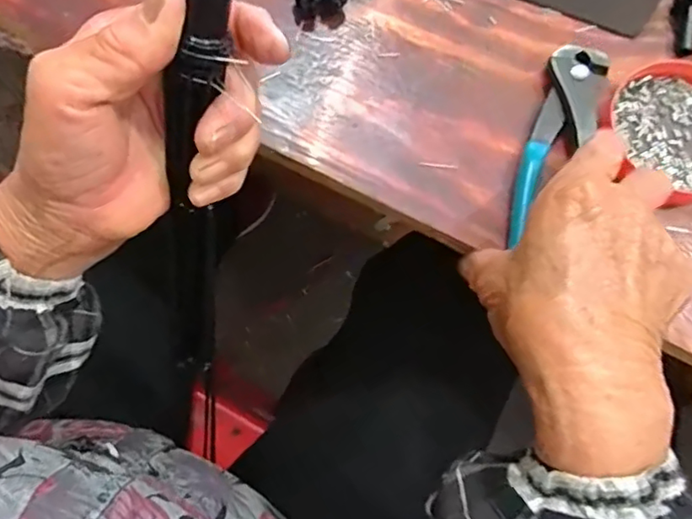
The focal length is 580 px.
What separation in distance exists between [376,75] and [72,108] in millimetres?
196

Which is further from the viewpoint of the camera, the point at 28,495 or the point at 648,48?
the point at 648,48

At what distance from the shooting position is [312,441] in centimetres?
45.3

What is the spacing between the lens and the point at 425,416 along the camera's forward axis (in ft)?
1.375

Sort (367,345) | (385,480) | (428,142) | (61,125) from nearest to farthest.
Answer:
(61,125)
(428,142)
(385,480)
(367,345)

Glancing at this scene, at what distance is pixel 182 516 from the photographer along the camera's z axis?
272mm

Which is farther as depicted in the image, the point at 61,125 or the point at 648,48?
the point at 648,48

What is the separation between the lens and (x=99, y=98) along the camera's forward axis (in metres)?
0.205

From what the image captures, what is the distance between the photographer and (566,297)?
9.09 inches

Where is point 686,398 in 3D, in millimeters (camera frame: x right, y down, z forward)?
(649, 267, 1142)

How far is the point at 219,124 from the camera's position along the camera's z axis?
0.756 feet

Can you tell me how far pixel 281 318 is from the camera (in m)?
1.112

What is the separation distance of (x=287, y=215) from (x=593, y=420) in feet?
3.068

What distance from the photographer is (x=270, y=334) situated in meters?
1.107

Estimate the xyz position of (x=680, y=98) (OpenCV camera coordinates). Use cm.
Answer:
(19.6, -9.5, 35.8)

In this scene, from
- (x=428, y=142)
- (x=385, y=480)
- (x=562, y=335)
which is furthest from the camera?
(x=385, y=480)

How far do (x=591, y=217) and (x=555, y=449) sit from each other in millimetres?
95

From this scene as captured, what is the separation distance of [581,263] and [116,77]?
0.192 metres

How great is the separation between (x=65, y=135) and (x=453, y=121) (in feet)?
0.722

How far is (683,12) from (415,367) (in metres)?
0.284

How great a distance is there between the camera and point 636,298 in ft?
0.782

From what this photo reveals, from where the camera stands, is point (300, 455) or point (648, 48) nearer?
point (648, 48)

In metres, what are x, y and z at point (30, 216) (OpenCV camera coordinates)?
(-0.134, -0.018, 0.237)
